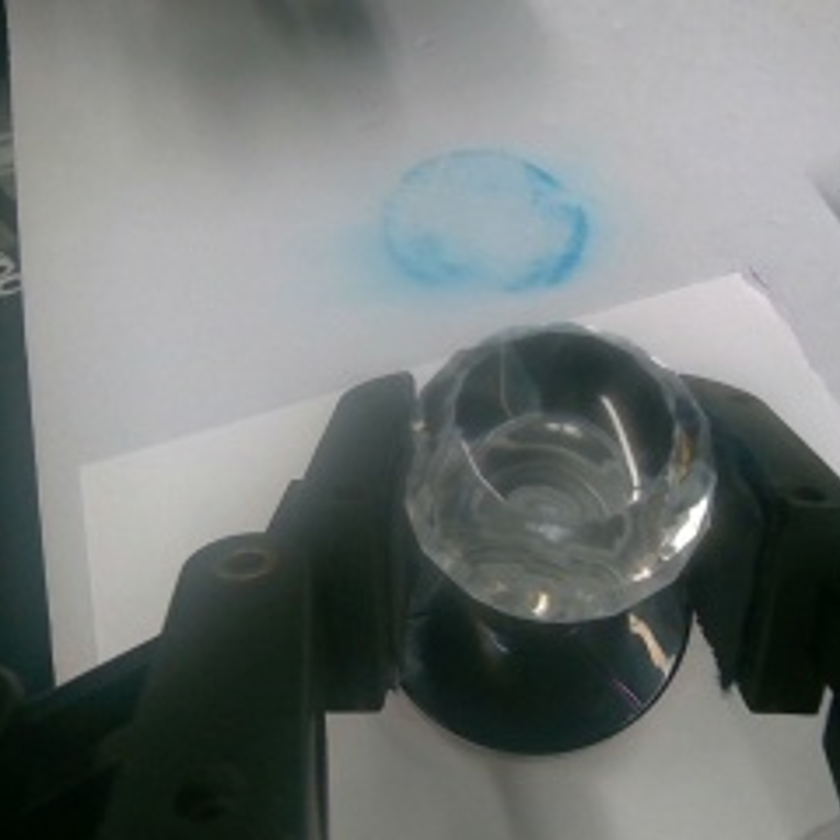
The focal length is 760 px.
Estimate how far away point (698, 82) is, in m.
0.205
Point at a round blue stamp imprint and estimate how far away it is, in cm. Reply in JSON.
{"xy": [484, 218], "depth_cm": 18.2}
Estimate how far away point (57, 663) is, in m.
0.132
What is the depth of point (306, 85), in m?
0.204
